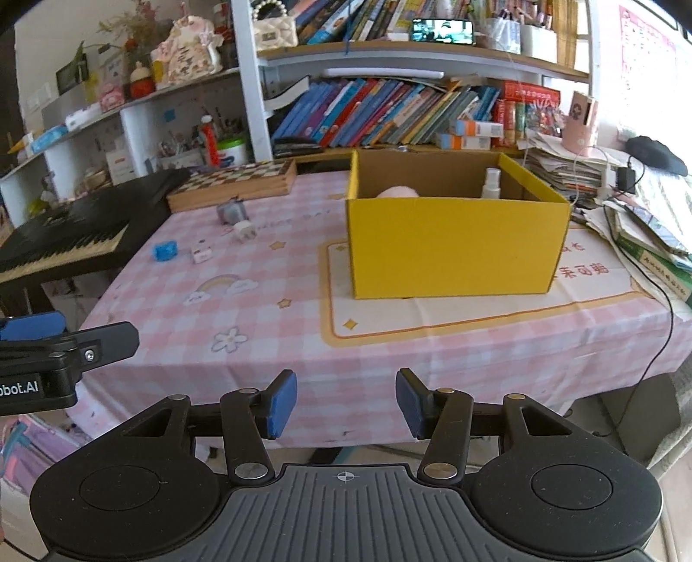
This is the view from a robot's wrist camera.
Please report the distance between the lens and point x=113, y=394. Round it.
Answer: 13 in
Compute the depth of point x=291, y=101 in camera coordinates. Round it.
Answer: 27 in
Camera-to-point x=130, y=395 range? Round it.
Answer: 13 in
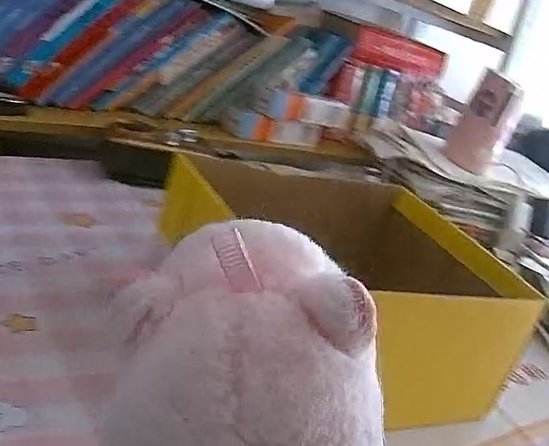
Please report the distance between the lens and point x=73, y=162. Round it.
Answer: 30 in
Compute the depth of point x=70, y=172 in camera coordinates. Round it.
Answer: 29 in
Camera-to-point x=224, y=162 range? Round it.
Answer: 21 in
